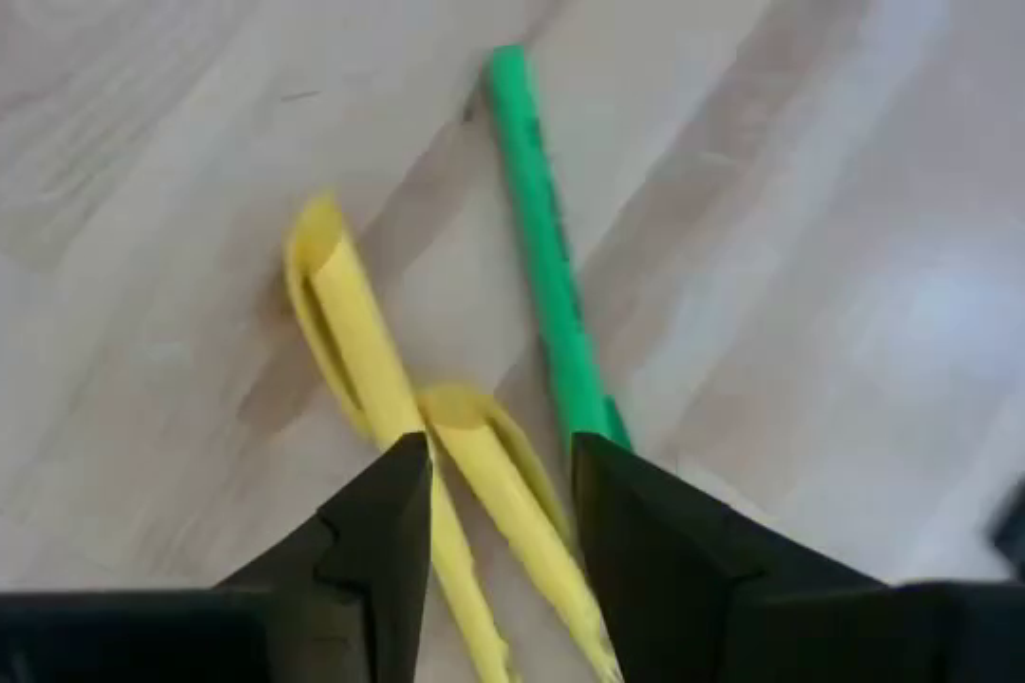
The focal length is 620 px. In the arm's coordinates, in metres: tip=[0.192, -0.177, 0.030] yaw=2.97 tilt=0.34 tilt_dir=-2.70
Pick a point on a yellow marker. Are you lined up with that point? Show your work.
Yellow marker: pixel (484, 443)
Going straight down, the gripper lands at: (433, 403)
Offset right in the picture ≈ 0.011 m
Offset up in the picture ≈ -0.009 m
Picture right, in the arm's axes = (cos(yaw), sin(yaw)) = (cos(2.97), sin(2.97)) = (-0.985, 0.171)
Picture up, in the arm's axes = (-sin(yaw), cos(yaw)) = (-0.171, -0.985)
Move = offset right · picture right + offset up · picture up = 0.011 · (-0.985, 0.171) + (-0.009) · (-0.171, -0.985) = (-0.009, 0.011) m
Goal = tip + move = (0.192, -0.177) + (-0.009, 0.011) = (0.183, -0.166) m
Distance to move = √((-0.009)² + 0.011²) = 0.014 m
Lined up (within 0.02 m)? 0.014 < 0.02, so yes
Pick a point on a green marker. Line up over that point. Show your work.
Green marker: pixel (587, 408)
Going straight down, the gripper lands at: (433, 403)
Offset right in the picture ≈ 0.038 m
Offset up in the picture ≈ -0.003 m
Picture right, in the arm's axes = (cos(yaw), sin(yaw)) = (cos(2.97), sin(2.97)) = (-0.985, 0.171)
Picture up, in the arm's axes = (-sin(yaw), cos(yaw)) = (-0.171, -0.985)
Move = offset right · picture right + offset up · picture up = 0.038 · (-0.985, 0.171) + (-0.003) · (-0.171, -0.985) = (-0.037, 0.009) m
Goal = tip + move = (0.192, -0.177) + (-0.037, 0.009) = (0.155, -0.168) m
Distance to move = √((-0.037)² + 0.009²) = 0.038 m
Lined up before the move (within 0.02 m)? 0.038 ≥ 0.02, so no
